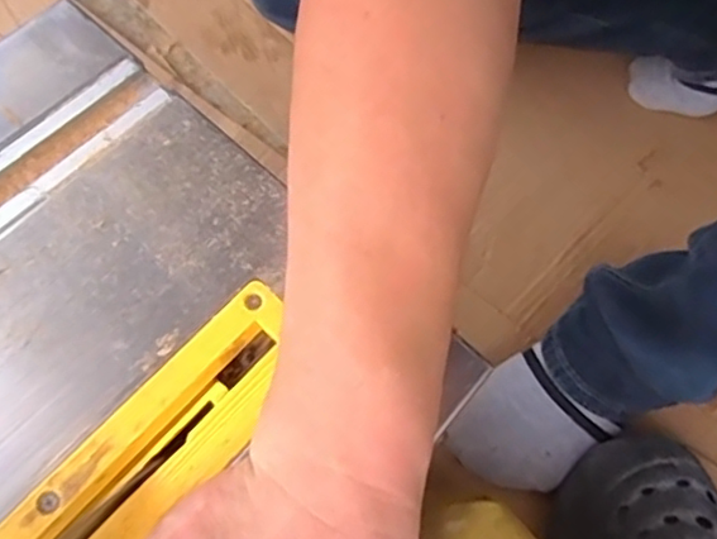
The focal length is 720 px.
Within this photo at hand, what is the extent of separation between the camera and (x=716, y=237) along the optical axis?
386 mm

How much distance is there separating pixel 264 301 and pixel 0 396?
115 millimetres

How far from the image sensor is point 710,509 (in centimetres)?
53.6

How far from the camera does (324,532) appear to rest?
0.818 ft

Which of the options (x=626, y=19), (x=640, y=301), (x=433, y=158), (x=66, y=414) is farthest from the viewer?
(x=626, y=19)

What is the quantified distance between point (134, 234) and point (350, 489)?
0.16 m

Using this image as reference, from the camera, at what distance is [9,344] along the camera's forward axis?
30.8 cm

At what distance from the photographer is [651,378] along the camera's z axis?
0.47 m

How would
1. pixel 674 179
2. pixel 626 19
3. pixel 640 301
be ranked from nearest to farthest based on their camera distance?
pixel 640 301, pixel 626 19, pixel 674 179

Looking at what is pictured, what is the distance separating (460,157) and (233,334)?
12.8 cm

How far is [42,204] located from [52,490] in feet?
0.42

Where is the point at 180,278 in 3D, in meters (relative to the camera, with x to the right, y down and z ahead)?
(-0.082, 0.003, 0.327)

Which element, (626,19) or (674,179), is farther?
(674,179)

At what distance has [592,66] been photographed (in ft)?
2.47

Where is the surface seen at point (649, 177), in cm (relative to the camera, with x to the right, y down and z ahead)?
(28.0, -9.2, 70.2)

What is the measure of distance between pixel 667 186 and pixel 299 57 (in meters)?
0.51

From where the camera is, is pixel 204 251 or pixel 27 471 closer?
pixel 27 471

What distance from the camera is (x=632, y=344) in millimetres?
463

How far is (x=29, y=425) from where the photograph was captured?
298 mm

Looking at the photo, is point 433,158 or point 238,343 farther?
point 238,343

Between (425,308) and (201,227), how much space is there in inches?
4.96

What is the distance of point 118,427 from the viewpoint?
30.3 cm

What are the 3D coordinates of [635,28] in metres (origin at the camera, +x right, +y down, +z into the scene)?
(0.245, -0.216, 0.627)
